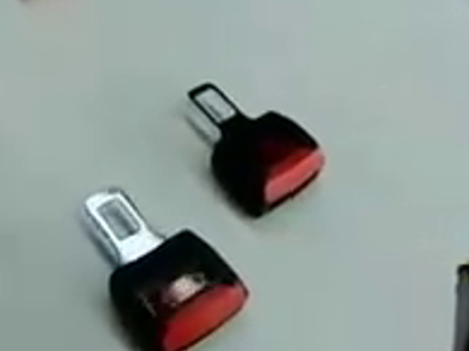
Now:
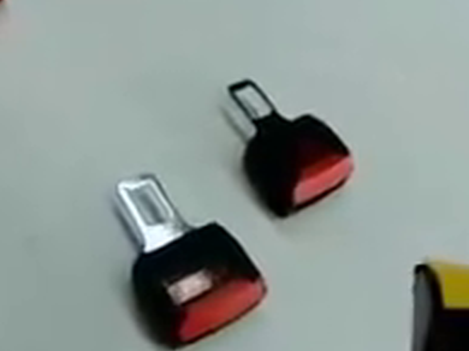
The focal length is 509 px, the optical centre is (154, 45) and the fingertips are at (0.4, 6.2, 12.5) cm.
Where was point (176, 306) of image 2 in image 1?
[157, 318]
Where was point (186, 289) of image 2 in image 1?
[169, 298]
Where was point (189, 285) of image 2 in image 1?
[165, 296]
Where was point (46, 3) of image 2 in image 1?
out of view
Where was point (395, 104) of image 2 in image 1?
[360, 93]
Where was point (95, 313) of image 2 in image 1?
[73, 329]
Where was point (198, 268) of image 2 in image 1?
[177, 276]
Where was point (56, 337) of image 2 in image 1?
out of view
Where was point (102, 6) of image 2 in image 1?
[54, 24]
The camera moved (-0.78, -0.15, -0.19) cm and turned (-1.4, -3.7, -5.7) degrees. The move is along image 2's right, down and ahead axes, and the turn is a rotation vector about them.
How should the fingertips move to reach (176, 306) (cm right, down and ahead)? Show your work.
Same point in image 1: (157, 318)
Lens distortion: too large to triangulate
Depth ≈ 19.0 cm
Right of the camera ≈ 0.9 cm
Down from the camera ≈ 10.7 cm
Offset = (right, down, depth) − fingertips = (0.9, 10.7, 19.0) − (0.4, 6.2, 12.5) = (0.5, 4.5, 6.5) cm
Between the fingers? no
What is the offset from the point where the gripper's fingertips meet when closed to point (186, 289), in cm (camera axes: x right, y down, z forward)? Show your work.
Same point in image 1: (169, 298)
Lens distortion: too large to triangulate
Depth ≈ 19.5 cm
Right of the camera ≈ 1.3 cm
Down from the camera ≈ 10.2 cm
Offset = (right, down, depth) − fingertips = (1.3, 10.2, 19.5) − (0.4, 6.2, 12.5) = (0.9, 4.0, 7.0) cm
Between the fingers? no
